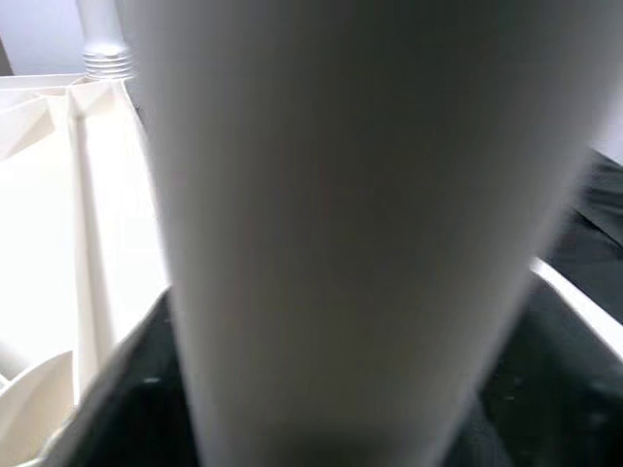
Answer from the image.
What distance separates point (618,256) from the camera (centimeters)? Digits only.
29.2

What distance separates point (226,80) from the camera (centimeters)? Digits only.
5.1

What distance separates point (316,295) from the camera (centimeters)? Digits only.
5.9

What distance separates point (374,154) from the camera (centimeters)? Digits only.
4.9

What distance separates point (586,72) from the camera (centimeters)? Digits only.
4.9

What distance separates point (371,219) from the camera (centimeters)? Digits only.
5.2

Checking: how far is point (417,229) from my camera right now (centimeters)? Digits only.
5.2

